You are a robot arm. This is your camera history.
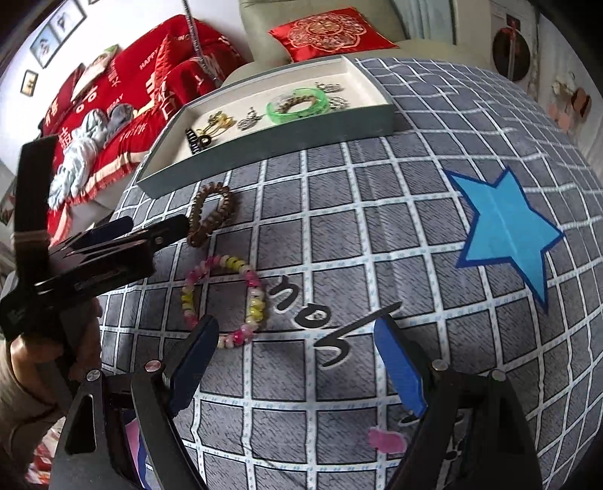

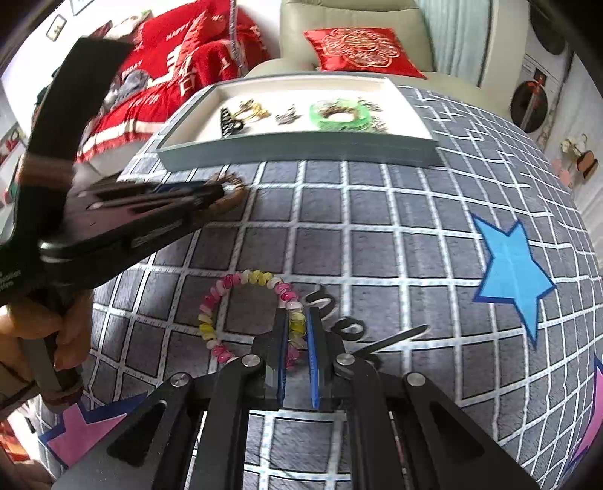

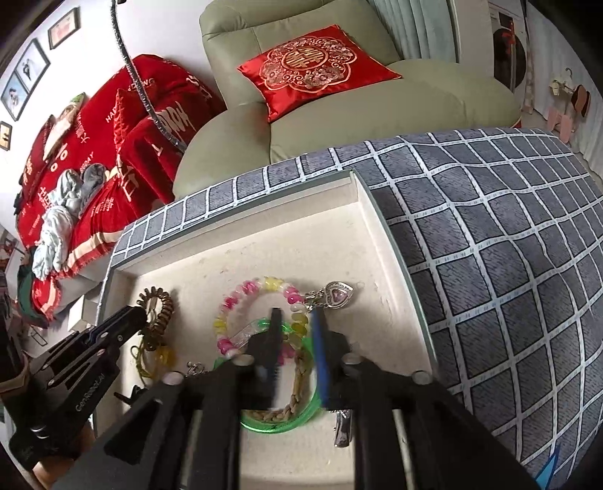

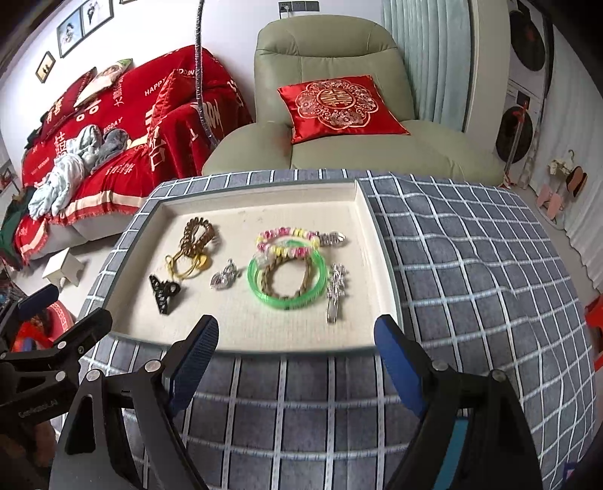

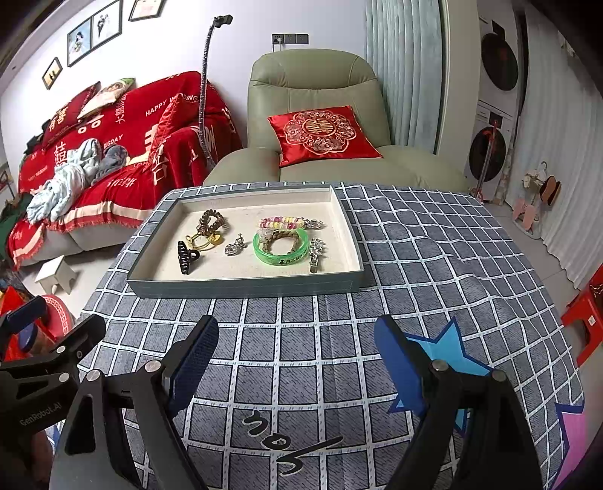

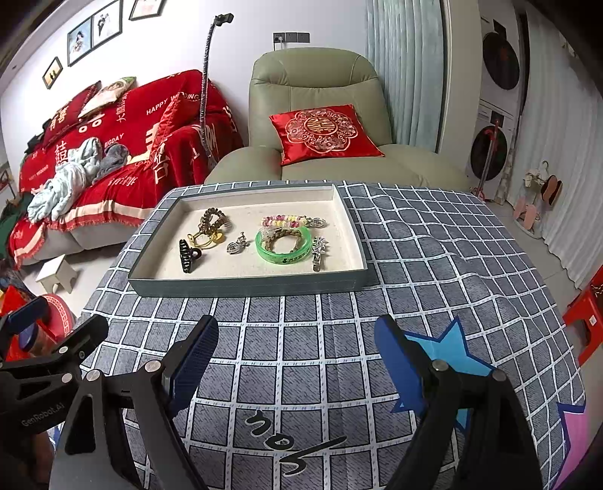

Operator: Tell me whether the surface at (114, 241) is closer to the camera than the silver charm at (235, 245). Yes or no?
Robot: No
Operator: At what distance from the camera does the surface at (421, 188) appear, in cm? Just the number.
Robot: 44.7
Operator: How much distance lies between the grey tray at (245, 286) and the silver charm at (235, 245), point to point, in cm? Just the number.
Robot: 8.6
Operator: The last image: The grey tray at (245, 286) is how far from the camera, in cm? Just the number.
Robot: 24.4
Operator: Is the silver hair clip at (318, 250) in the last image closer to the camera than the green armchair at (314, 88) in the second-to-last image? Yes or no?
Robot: Yes
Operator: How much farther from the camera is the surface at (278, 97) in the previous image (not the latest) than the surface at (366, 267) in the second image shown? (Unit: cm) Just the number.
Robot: 84.8
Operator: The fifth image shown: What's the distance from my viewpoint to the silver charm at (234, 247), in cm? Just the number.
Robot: 31.1
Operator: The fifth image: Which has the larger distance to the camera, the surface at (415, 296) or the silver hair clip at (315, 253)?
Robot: silver hair clip at (315, 253)
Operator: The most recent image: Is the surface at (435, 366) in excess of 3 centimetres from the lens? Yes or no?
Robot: Yes
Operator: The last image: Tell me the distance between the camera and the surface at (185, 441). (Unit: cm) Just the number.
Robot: 13.7
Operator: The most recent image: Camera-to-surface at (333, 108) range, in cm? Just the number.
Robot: 93.3
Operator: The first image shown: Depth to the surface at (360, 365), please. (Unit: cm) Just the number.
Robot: 11.4
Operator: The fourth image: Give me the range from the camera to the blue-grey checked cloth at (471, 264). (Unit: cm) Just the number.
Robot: 21.3
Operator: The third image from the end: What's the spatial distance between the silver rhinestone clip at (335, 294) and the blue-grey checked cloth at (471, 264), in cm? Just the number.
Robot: 17.1
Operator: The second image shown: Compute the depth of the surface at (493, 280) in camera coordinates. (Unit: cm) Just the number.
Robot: 13.4
